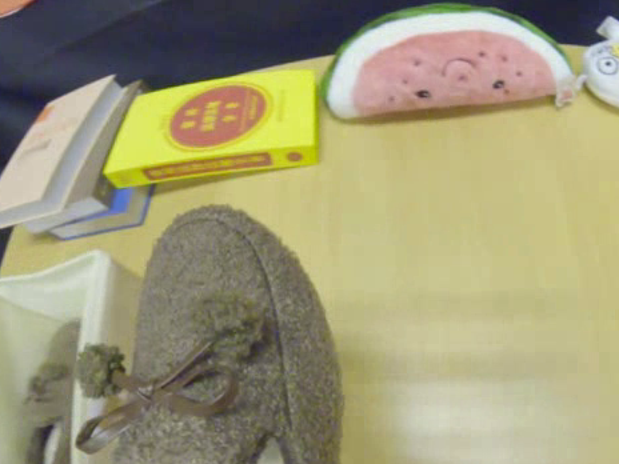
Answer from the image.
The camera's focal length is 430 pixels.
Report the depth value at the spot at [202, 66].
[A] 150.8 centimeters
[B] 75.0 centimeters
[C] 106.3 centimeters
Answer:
B
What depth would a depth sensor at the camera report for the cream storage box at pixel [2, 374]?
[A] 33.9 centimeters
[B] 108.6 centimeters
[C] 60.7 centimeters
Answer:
A
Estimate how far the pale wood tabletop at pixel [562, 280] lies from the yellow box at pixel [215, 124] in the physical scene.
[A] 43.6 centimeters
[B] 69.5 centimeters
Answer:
A
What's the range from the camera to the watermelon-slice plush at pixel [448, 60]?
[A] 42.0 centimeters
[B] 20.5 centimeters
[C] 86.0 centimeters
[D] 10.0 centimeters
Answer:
A
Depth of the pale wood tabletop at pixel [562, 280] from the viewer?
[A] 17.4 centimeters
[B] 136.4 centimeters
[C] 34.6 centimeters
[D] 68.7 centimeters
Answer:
C
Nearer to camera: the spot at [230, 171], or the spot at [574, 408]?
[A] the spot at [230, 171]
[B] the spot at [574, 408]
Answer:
B
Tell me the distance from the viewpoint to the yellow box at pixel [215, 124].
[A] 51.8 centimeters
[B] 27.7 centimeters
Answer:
A
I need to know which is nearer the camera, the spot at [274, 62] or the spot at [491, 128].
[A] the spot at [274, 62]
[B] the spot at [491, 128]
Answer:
B
